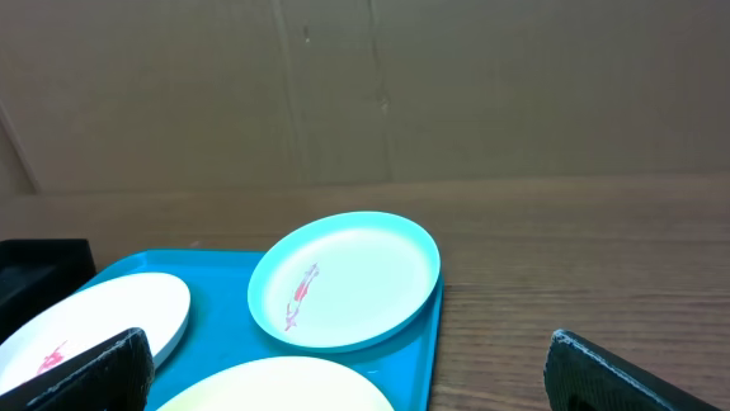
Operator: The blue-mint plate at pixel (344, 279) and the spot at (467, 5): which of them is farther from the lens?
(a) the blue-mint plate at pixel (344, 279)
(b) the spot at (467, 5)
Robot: b
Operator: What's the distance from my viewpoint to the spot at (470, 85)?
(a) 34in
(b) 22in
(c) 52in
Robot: b
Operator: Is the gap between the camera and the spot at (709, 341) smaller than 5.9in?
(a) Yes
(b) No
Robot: b
